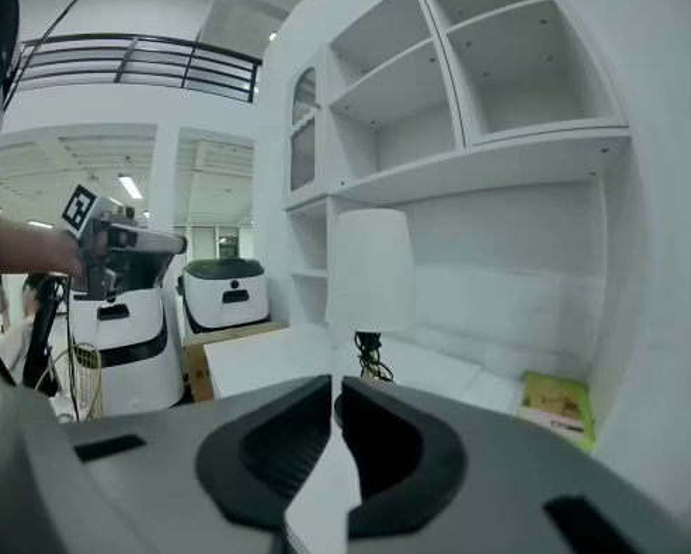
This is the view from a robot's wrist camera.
In this photo, of the point at 225,176 and the point at 340,259, the more distant one is the point at 225,176.
Straight-line distance, the point at 260,204 to the point at 538,353: 2.0 metres.
The point at 260,204 is at a depth of 1.8 metres.
From the lens, the point at 259,145 is about 1.8 metres away.
The 3D distance between the point at 372,248 and the point at 169,198 comes to 2.1 metres.
From the point at 340,259 to the point at 225,176 it is 3.7 metres.
Relative to the camera, the point at 169,198 sits at a depth of 1.5 metres.
